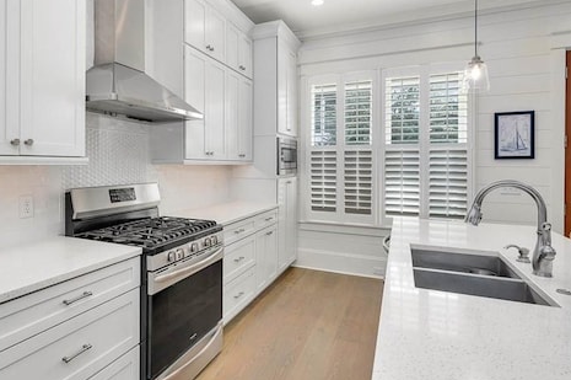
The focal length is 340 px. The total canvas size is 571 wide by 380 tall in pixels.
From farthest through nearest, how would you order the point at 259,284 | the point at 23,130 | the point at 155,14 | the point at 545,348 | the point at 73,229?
the point at 259,284, the point at 155,14, the point at 73,229, the point at 23,130, the point at 545,348

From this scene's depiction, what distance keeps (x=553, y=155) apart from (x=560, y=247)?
2024 millimetres

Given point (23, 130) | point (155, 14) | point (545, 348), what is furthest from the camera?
point (155, 14)

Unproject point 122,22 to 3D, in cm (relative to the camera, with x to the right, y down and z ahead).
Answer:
(-104, -106, 203)

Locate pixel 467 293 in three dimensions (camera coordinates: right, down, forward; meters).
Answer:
(0.78, 0.45, 1.64)

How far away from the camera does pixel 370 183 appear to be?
4.10 meters

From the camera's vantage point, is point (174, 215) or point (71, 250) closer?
point (71, 250)

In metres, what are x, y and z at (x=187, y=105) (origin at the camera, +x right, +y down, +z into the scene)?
(-0.69, -0.59, 2.29)

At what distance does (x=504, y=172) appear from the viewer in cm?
371

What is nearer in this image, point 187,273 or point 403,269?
point 403,269

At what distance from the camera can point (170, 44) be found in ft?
8.26

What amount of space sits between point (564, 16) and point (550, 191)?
5.38 feet

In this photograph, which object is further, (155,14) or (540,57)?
(540,57)

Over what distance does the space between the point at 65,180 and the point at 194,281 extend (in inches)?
39.1

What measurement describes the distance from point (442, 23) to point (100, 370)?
13.9 ft

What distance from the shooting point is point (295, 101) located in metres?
4.21

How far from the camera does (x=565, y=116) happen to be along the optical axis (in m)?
3.56

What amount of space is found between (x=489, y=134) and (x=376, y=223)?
4.71ft

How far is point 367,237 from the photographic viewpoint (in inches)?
165

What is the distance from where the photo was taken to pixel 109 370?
61.8 inches

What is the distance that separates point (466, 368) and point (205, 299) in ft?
5.65

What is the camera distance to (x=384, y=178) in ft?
13.3

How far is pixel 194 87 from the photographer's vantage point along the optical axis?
8.64 feet
